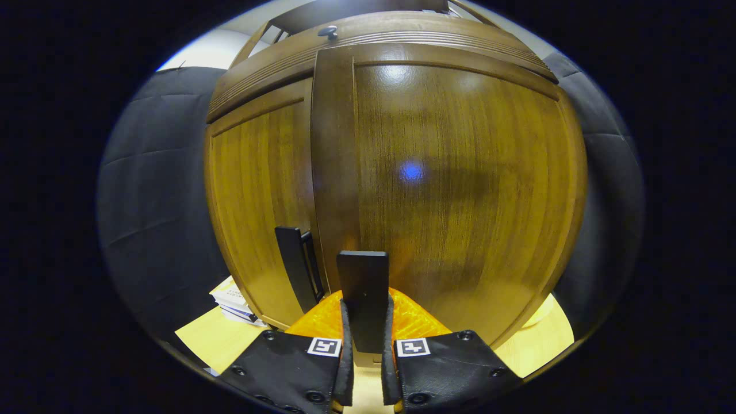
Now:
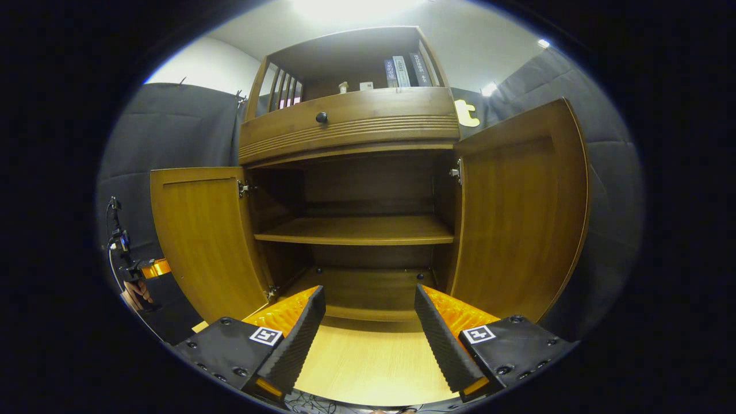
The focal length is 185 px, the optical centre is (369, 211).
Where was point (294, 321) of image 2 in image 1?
on the gripper
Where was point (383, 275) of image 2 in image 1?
hidden
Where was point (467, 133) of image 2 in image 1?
hidden
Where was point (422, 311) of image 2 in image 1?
on the gripper
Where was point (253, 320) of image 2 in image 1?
on the gripper
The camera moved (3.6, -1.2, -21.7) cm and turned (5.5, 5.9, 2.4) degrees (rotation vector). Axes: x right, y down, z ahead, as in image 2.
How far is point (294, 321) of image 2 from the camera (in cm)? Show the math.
Same point in image 1: it moves with the camera, so can't triangulate
Depth ≈ 8.8 cm
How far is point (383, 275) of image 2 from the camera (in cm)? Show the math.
Same point in image 1: hidden, so can't triangulate
Depth ≈ 75.5 cm
